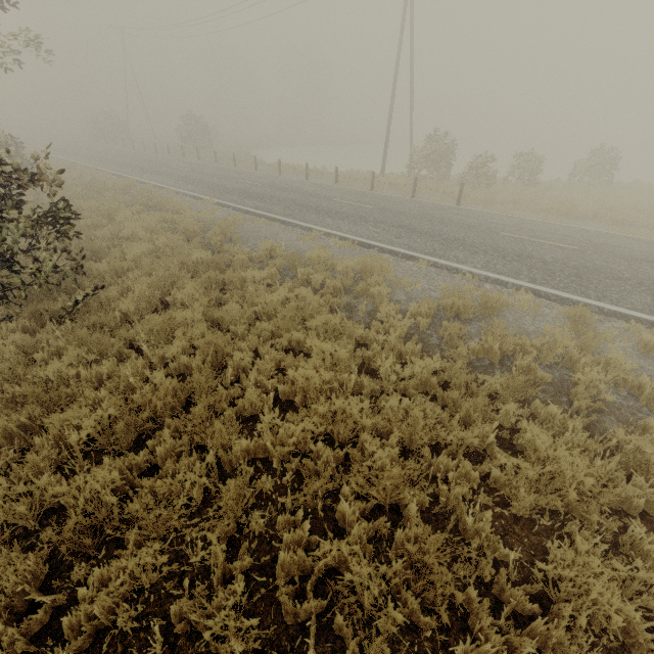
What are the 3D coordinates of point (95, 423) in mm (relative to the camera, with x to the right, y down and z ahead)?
(-2752, 1148, 3889)

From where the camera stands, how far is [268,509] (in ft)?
11.2

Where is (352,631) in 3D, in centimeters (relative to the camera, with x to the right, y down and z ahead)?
(19, 232, 249)

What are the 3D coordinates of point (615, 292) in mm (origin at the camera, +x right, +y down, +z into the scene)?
(6645, -788, 7527)

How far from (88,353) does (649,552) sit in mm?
7581

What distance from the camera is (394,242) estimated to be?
10.3 m

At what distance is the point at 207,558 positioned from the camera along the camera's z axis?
3010mm

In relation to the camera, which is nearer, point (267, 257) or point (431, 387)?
point (431, 387)

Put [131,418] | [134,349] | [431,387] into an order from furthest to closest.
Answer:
1. [134,349]
2. [431,387]
3. [131,418]

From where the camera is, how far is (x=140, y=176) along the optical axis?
65.2 feet

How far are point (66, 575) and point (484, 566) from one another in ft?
12.5

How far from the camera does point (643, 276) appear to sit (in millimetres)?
8227

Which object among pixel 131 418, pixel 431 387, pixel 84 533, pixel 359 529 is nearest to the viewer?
pixel 359 529

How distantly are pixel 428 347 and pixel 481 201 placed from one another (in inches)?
537

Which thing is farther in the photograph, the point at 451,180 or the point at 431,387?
the point at 451,180

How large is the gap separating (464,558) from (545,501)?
112 centimetres

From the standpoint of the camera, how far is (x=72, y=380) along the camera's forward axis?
4.89 m

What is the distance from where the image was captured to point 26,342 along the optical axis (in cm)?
543

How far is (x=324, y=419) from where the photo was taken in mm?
4145

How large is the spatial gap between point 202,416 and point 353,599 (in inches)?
96.5

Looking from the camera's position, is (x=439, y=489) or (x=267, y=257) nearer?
(x=439, y=489)
